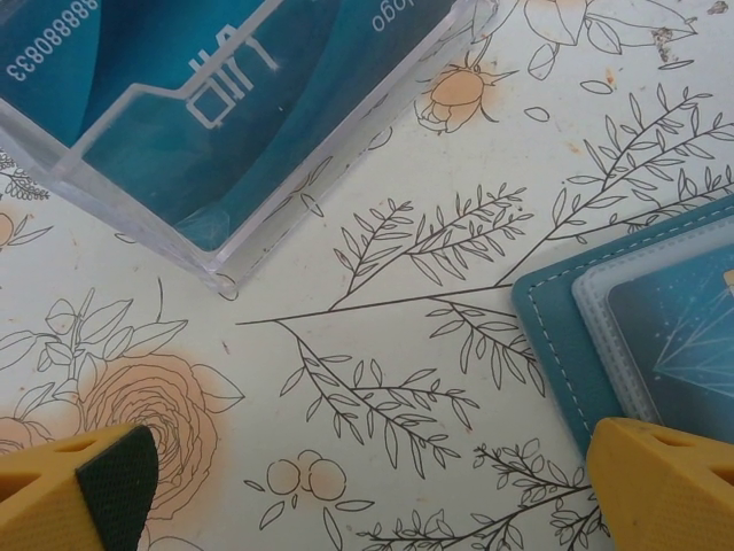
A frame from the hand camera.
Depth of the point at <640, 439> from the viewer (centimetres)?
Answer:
7.9 centimetres
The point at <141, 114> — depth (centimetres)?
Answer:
8.5 centimetres
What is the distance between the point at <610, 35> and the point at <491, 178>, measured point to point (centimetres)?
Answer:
4.8 centimetres
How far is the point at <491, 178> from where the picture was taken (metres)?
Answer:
0.111 metres
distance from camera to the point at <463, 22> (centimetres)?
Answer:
11.8 centimetres
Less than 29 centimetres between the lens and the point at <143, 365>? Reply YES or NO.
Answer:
YES
